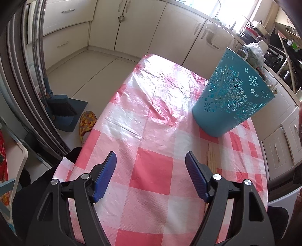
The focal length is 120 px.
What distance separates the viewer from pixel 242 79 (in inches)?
4.75

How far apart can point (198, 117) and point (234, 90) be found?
0.321ft

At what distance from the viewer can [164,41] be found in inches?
34.67

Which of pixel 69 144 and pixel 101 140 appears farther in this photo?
pixel 69 144

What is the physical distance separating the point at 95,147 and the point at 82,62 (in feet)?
3.858

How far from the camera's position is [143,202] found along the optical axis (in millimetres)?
114

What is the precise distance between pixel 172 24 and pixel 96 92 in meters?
0.867

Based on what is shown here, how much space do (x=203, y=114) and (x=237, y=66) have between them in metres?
0.114

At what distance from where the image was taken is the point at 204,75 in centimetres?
102.6

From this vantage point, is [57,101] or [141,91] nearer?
[141,91]

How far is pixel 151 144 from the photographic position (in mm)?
166

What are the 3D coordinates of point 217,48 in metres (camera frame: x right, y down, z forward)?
(0.618, -0.682, 0.775)

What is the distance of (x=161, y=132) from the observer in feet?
0.606

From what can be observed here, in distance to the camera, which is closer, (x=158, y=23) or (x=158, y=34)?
(x=158, y=23)

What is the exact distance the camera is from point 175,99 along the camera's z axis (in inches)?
9.81

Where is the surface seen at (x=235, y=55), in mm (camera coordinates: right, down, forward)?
(128, -101, 115)

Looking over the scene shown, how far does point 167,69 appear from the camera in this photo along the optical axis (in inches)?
12.63

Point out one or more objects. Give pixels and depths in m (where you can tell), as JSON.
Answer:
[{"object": "pink checked tablecloth", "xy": [151, 123], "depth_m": 0.189}, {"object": "lifted chopstick", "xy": [290, 64]}, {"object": "basket", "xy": [229, 94], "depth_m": 0.150}, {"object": "patterned slipper", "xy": [86, 121], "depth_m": 0.510}]
